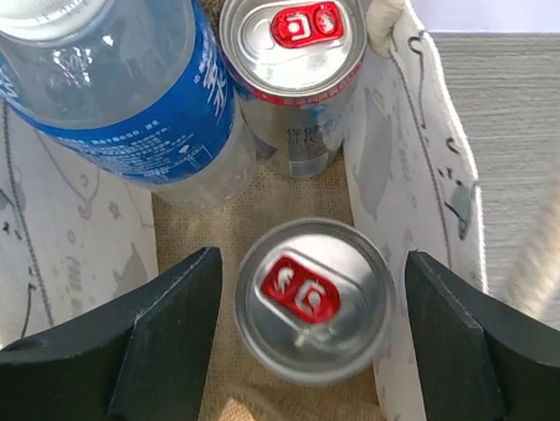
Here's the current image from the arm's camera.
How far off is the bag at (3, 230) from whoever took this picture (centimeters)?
It's 15.0 centimeters away.
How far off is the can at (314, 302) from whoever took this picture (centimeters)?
It's 15.4 centimeters away.
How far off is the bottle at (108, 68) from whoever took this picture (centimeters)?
It's 12.2 centimeters away.
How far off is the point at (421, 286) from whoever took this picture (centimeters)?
It's 12.4 centimeters away.
